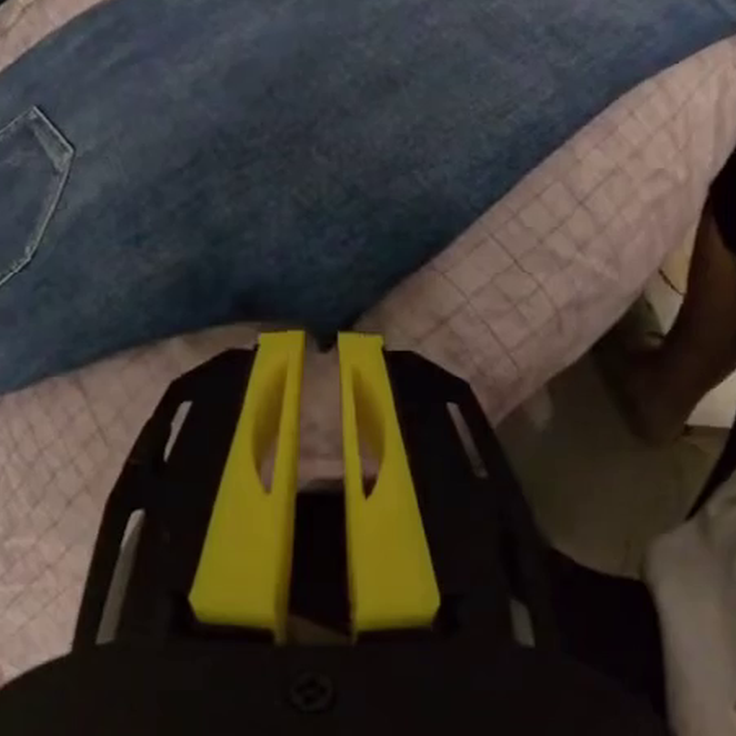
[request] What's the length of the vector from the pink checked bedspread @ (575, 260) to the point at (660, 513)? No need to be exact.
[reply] 85 centimeters.
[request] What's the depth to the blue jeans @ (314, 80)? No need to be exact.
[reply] 32 centimeters.
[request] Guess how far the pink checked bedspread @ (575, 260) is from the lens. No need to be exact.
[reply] 32 centimeters.
